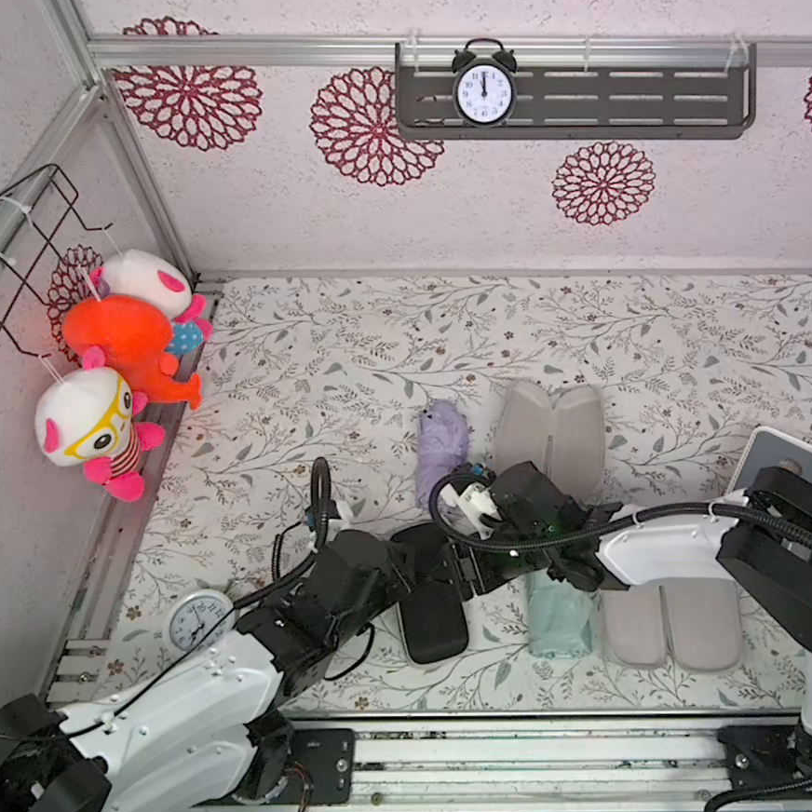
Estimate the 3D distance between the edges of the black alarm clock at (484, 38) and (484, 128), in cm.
12.0
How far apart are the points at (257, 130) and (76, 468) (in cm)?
54.4
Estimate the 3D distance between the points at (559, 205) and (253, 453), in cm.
63.3
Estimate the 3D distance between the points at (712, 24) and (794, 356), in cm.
53.1
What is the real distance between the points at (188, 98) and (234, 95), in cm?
6.8
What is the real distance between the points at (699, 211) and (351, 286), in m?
0.62
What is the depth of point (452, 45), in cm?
92.8
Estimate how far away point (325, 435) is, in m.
1.03
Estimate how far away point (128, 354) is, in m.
0.89
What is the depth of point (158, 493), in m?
0.97
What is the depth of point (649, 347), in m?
1.14
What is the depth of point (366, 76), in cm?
99.6
